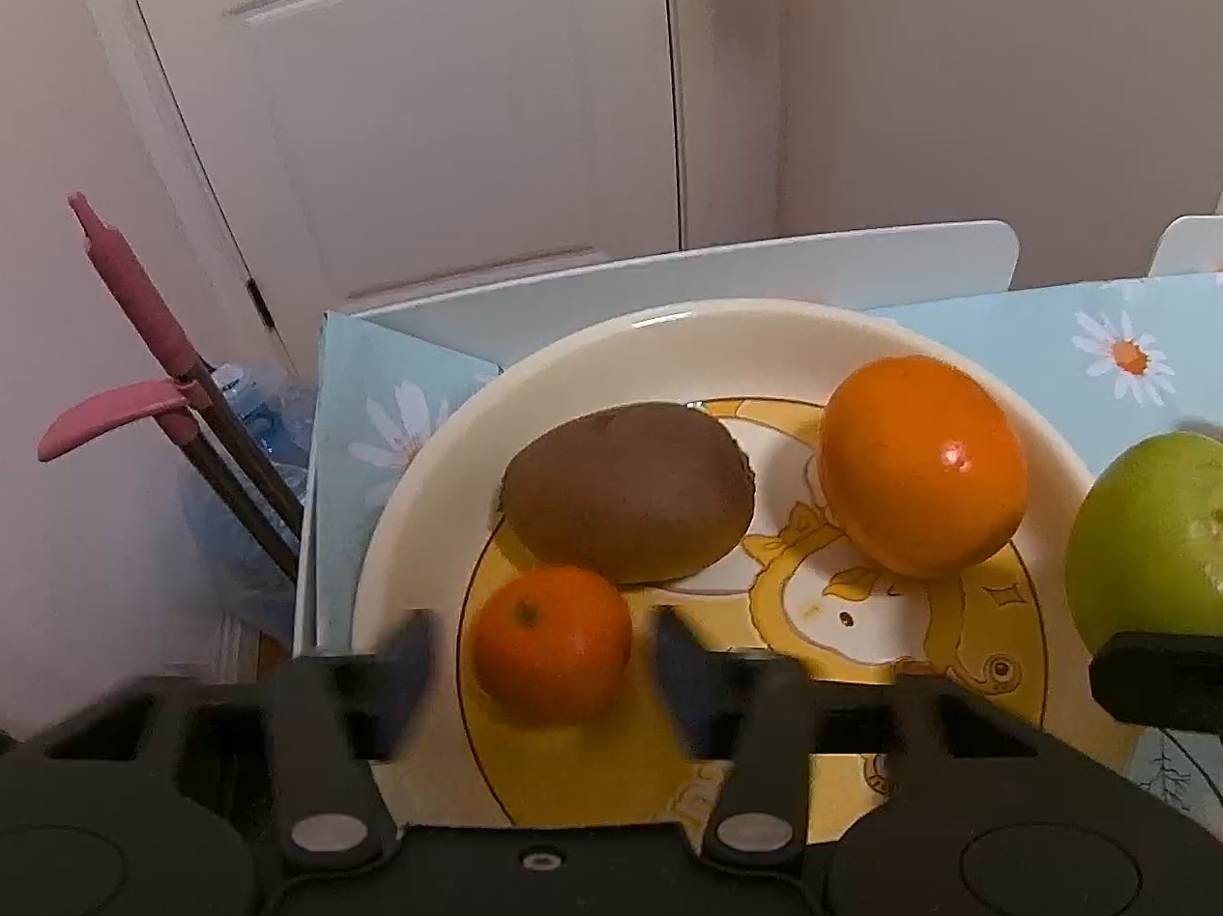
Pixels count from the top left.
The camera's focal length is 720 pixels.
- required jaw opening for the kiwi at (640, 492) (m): 0.064
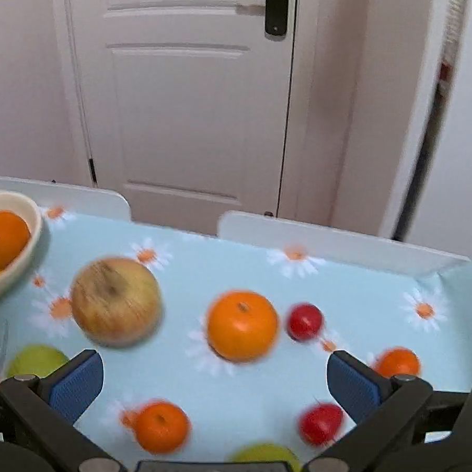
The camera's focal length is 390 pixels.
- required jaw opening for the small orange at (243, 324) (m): 0.056
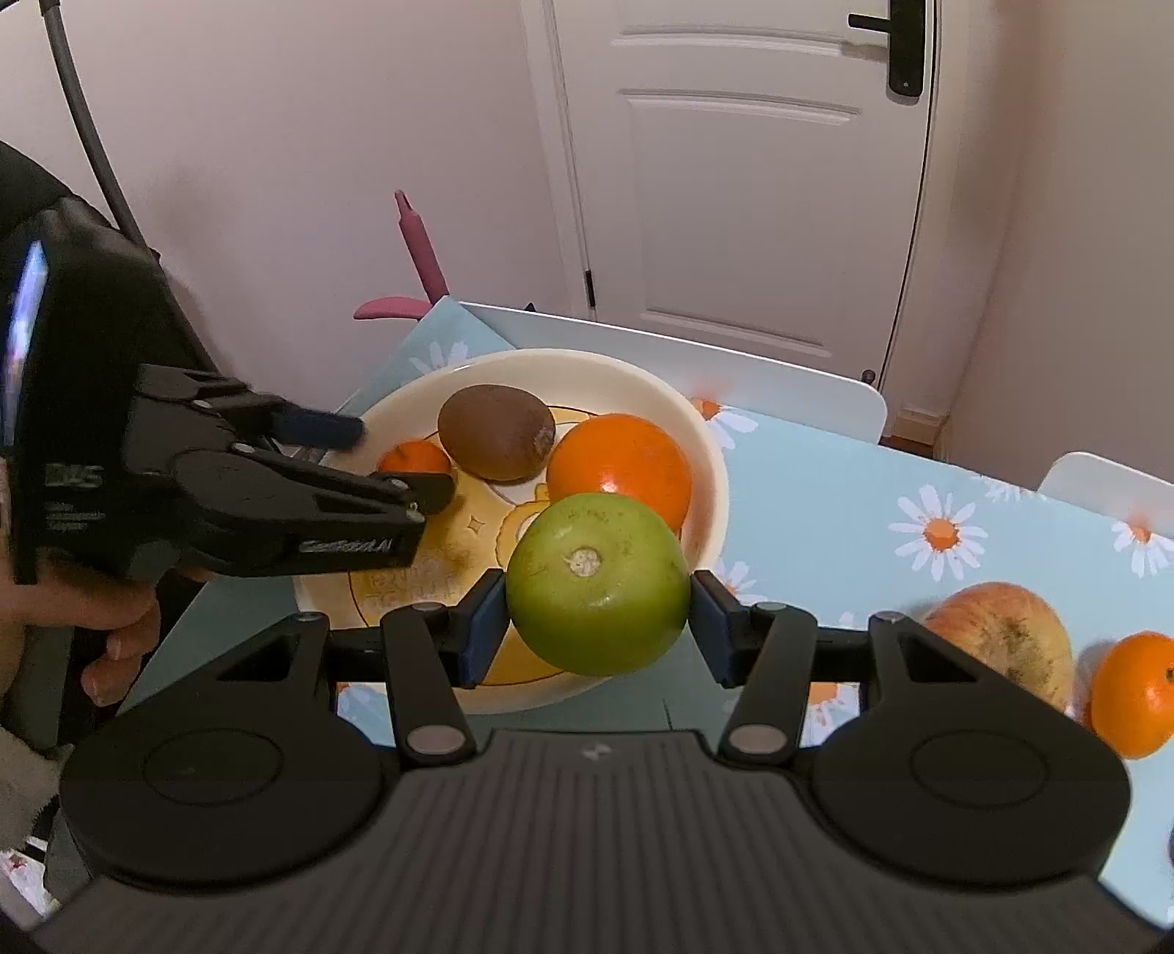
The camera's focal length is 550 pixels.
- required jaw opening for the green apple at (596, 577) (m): 0.044
